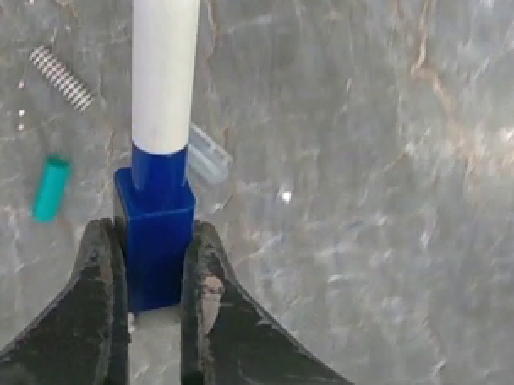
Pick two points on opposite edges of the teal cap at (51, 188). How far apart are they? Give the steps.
True size ~ 3.4 cm
Edges: (42, 222), (60, 157)
Size in the image = sqrt((60 - 42)**2 + (222 - 157)**2) = 67 px
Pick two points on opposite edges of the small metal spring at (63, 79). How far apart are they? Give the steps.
True size ~ 3.6 cm
Edges: (34, 49), (88, 105)
Size in the image = sqrt((88 - 34)**2 + (105 - 49)**2) = 78 px
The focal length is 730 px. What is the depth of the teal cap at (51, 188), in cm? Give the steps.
Distance = focal length * true size / size in the image = 730 * 3.4 / 67 = 37.0 cm
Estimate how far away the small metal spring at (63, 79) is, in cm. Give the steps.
Distance = focal length * true size / size in the image = 730 * 3.6 / 78 = 33.7 cm
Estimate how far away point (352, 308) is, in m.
0.345
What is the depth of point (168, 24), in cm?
10.1
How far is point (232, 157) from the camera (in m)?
0.339
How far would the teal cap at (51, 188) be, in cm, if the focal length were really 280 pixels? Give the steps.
Distance = focal length * true size / size in the image = 280 * 3.4 / 67 = 14.2 cm
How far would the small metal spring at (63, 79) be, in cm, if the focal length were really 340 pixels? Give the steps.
Distance = focal length * true size / size in the image = 340 * 3.6 / 78 = 15.7 cm
